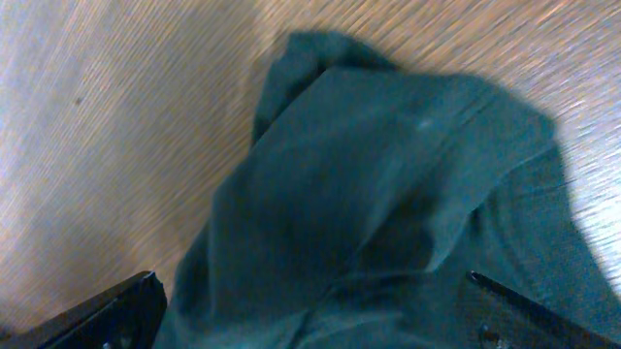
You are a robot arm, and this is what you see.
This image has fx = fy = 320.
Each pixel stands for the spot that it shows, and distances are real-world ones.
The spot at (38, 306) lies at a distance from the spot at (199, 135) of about 231 mm.
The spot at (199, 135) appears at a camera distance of 164 mm.
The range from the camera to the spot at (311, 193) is 143 mm.
